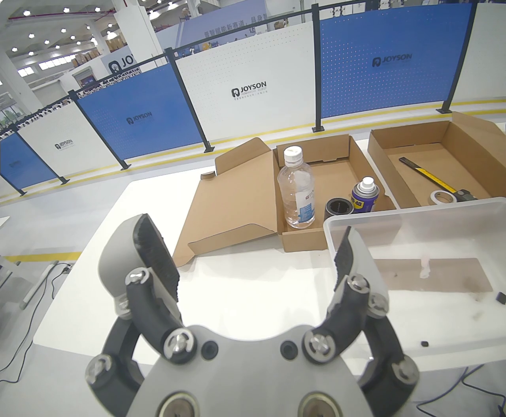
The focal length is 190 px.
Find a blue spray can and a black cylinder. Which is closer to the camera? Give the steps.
Blue spray can: pixel (364, 195), depth ≈ 33.1 cm
Black cylinder: pixel (338, 208), depth ≈ 36.5 cm
Depths: 33.1 < 36.5
Answer: blue spray can
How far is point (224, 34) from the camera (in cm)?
184.4
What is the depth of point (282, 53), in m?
1.859
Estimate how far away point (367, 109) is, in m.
2.180
